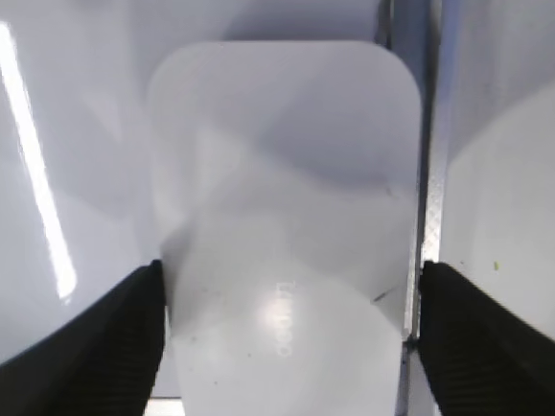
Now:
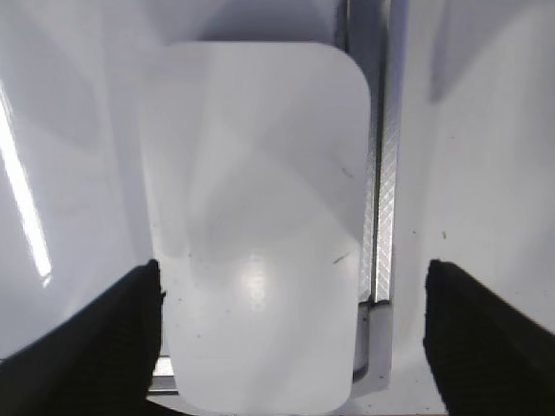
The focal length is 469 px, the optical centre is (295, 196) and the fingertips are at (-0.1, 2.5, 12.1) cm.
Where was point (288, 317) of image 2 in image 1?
[318, 363]
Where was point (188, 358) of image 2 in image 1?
[203, 406]
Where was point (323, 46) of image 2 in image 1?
[363, 48]
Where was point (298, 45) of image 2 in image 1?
[334, 47]
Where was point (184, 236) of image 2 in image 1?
[198, 263]
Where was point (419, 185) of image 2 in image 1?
[469, 209]
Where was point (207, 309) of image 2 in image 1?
[225, 350]
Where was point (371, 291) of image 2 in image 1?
[412, 330]
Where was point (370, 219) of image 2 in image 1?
[412, 247]
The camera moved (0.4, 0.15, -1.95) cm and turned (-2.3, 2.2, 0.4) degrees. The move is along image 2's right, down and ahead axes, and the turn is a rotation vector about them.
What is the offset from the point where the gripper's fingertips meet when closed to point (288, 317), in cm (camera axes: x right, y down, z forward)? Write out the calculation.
In image 1: (318, 363)
Lens distortion: small
With the camera's turn undone = (318, 363) rotated by (2.3, -2.2, -0.4) degrees = (301, 342)
Parallax in y = 342 - 317 = 25 px
Pixels from centre = 342 - 196 = 146 px
Depth = (focal length * move down - pixels from centre * move ahead) / parallax = (469 * 0.15 - 146 * (-1.95)) / 25 = (70.35 - (-284.7)) / 25 = 355.05 / 25 = 14.2 cm
Right of the camera = (x - centre x) * depth / focal length = (288 - 295) * 14.2 / 469 = -0.2 cm
Down from the camera = (y - centre y) * depth / focal length = (317 - 196) * 14.2 / 469 = 3.7 cm
From the fingertips = (right, down, depth) - fingertips = (-0.2, 3.7, 14.2) - (-0.1, 2.5, 12.1) = (-0.1, 1.2, 2.1) cm
If I closed now, would that point be between the fingertips? no
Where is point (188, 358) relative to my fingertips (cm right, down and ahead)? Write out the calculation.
In image 1: (203, 406)
Lens distortion: small
With the camera's turn undone = (203, 406) rotated by (2.3, -2.2, -0.4) degrees = (187, 386)
Parallax in y = 386 - 358 = 28 px
Pixels from centre = 386 - 196 = 190 px
Depth = (focal length * move down - pixels from centre * move ahead) / parallax = (469 * 0.15 - 190 * (-1.95)) / 28 = (70.35 - (-370.5)) / 28 = 440.85 / 28 = 15.7 cm
Right of the camera = (x - centre x) * depth / focal length = (188 - 295) * 15.7 / 469 = -3.6 cm
Down from the camera = (y - centre y) * depth / focal length = (358 - 196) * 15.7 / 469 = 5.4 cm
From the fingertips = (right, down, depth) - fingertips = (-3.6, 5.4, 15.7) - (-0.1, 2.5, 12.1) = (-3.5, 2.9, 3.6) cm
If I closed now, would that point be between the fingertips? no
